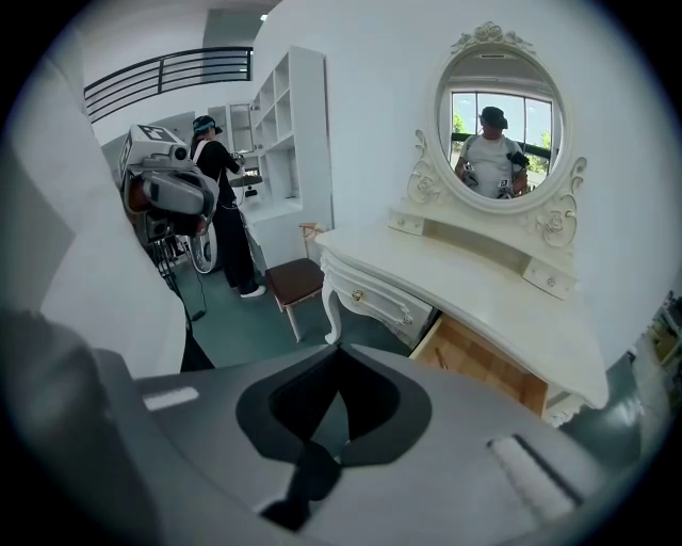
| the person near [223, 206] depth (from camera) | 42.6 in. |
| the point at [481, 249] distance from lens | 20.7 in. |
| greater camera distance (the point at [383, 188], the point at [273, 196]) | The point at [273, 196]. |
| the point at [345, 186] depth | 41.3 in. |
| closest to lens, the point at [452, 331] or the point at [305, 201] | The point at [452, 331]. |
